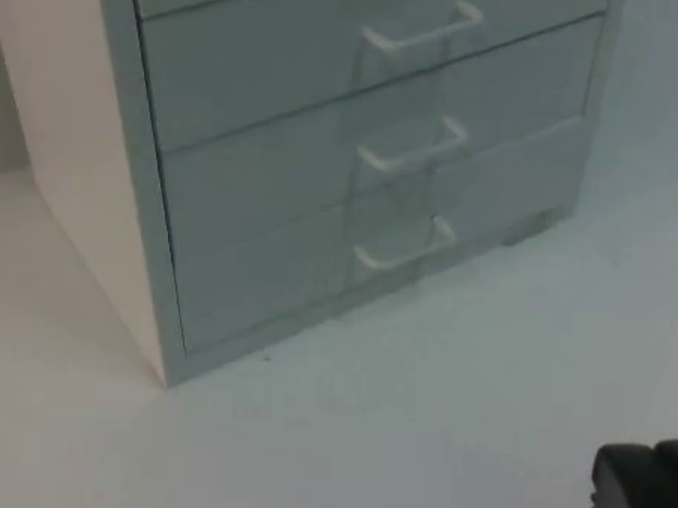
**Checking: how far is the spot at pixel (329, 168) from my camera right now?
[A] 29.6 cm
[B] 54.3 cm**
[B]

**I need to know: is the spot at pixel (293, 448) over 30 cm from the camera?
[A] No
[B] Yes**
[B]

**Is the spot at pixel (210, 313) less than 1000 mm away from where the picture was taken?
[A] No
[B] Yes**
[B]

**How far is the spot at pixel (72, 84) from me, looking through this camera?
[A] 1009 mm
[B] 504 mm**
[B]

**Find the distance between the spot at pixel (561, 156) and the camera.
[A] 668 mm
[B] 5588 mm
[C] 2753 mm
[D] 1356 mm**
[A]

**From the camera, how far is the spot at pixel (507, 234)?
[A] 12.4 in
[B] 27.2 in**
[B]

